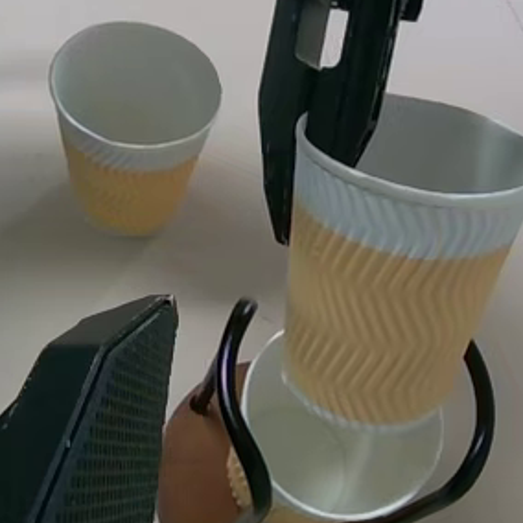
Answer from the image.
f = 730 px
Question: After the wrist spins the camera 360 degrees about its viewing axis, where does the paper cup appear, right or left?
Answer: Left

Question: Suppose a sheet of paper hides the photo's left half. Would most of the paper cup be hidden?
Answer: Yes

